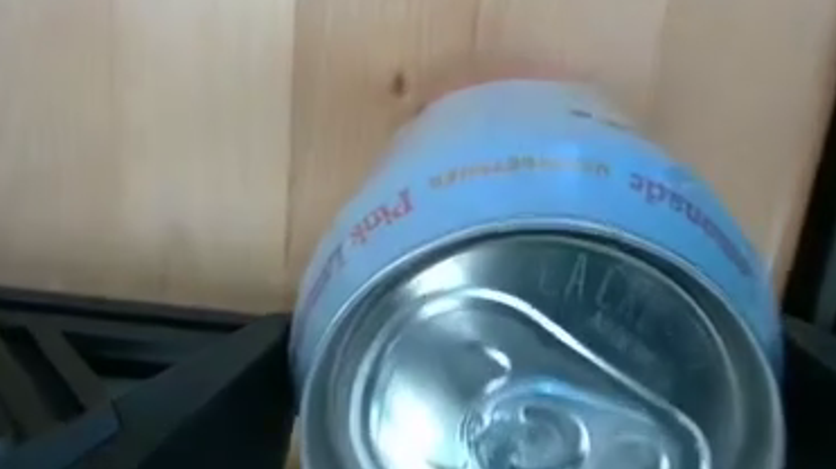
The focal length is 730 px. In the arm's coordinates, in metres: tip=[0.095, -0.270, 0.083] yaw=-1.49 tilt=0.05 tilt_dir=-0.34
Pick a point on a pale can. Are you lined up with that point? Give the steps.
Pale can: pixel (539, 375)
Going straight down, the gripper lands at: (517, 342)
Gap right in the picture ≈ 0.000 m
Gap up in the picture ≈ 0.008 m (as if seen from straight overhead; perspective puts the point's pixel below the landing spot)
Picture right, in the arm's axes = (cos(yaw), sin(yaw)) = (cos(-1.49), sin(-1.49)) = (0.081, -0.997)
Picture up, in the arm's axes = (-sin(yaw), cos(yaw)) = (0.997, 0.081)
Move = gap right × picture right + gap up × picture up = 0.000 × (0.081, -0.997) + 0.008 × (0.997, 0.081) = (0.008, 0.001) m
Goal = tip + move = (0.095, -0.270) + (0.008, 0.001) = (0.103, -0.269) m
Length of the move = √(0.008² + 0.001²) = 0.008 m
Lined up (within 0.02 m)? 0.008 < 0.02, so yes
